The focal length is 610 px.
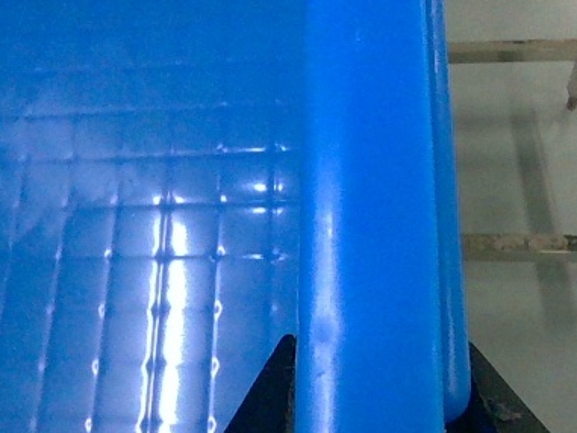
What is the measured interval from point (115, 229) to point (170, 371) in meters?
0.062

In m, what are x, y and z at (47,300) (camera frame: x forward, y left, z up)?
(0.239, 0.093, -0.033)

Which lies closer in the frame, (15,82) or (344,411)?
(344,411)

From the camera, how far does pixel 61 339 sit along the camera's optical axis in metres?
0.233

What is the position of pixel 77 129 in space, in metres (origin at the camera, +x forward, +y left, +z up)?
(0.260, 0.089, 0.037)

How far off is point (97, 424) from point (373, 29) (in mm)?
191

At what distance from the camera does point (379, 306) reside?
6.8cm

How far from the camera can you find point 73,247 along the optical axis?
0.244m

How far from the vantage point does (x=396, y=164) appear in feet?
0.233

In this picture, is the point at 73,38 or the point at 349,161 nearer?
the point at 349,161

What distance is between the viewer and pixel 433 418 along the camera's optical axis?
6.8cm

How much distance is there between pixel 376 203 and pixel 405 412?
0.023m

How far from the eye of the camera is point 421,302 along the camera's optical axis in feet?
0.222

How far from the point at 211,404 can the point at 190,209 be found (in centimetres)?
7.5

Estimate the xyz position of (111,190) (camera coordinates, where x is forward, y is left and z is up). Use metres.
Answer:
(0.249, 0.072, 0.011)

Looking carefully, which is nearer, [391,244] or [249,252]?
[391,244]

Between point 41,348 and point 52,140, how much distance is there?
0.287 ft

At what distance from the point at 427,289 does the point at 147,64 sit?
0.734 feet

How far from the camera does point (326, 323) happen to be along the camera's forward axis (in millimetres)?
68

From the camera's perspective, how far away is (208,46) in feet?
0.862

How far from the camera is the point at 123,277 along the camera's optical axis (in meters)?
0.236
